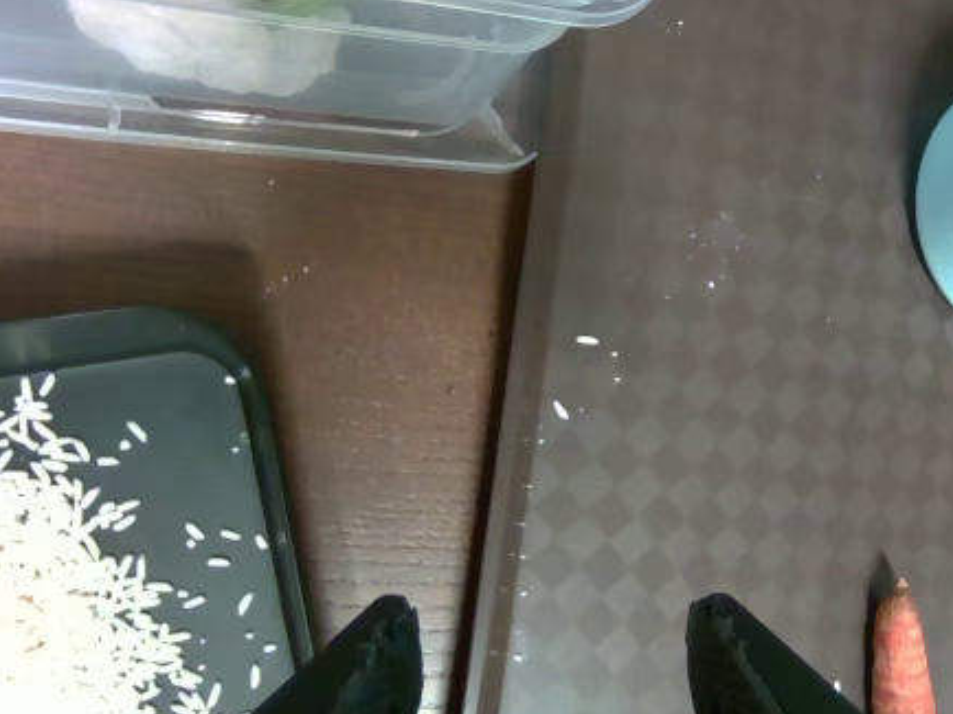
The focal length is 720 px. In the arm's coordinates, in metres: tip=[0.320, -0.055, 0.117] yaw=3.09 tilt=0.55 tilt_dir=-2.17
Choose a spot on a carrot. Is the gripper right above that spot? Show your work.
Carrot: pixel (905, 708)
Spot straight below the gripper: (415, 493)
Gap right in the picture: about 0.165 m
Gap up in the picture: about -0.078 m
Picture right, in the arm's axes = (cos(yaw), sin(yaw)) = (cos(3.09), sin(3.09)) = (-0.999, 0.052)
Picture up, in the arm's axes = (-sin(yaw), cos(yaw)) = (-0.052, -0.999)
Move = gap right * picture right + gap up * picture up = 0.165 * (-0.999, 0.052) + (-0.078) * (-0.052, -0.999) = (-0.161, 0.087) m
Target = tip + move = (0.320, -0.055) + (-0.161, 0.087) = (0.159, 0.032) m
Length of the move = sqrt((-0.161)^2 + 0.087^2) = 0.183 m
Lined up (within 0.02 m)? 0.183 >= 0.02, so no
